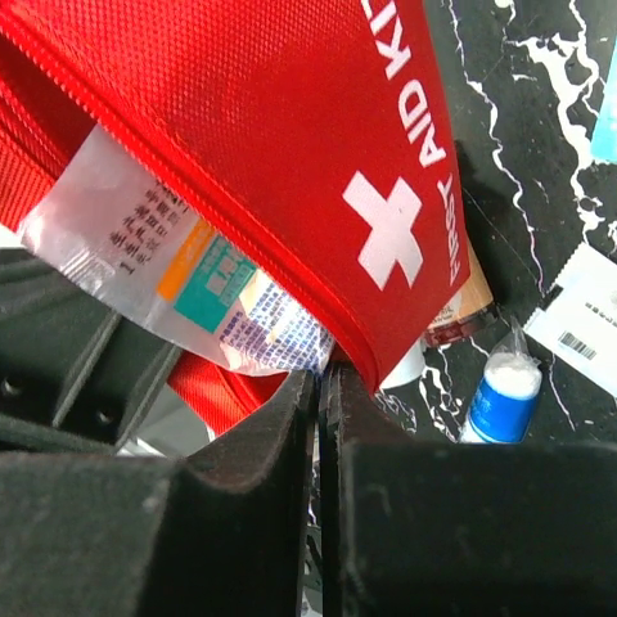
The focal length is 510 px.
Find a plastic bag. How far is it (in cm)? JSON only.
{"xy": [109, 225], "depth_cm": 10.4}
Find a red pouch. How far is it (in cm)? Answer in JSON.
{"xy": [292, 116], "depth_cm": 10.9}
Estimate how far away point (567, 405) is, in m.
0.28
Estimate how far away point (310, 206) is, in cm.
11.5
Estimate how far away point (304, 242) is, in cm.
11.4
